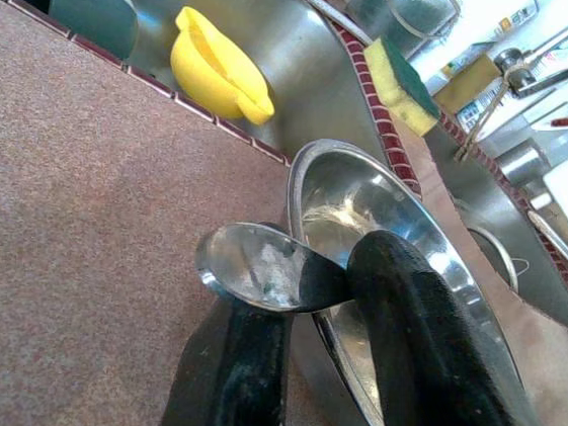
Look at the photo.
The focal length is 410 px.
From where the picture was taken, the bowl near (375,207) is about 20 centimetres away.
The range from the camera to the point at (111,327) is 10 centimetres.
The range from the camera to the point at (549,342) is 35 centimetres.
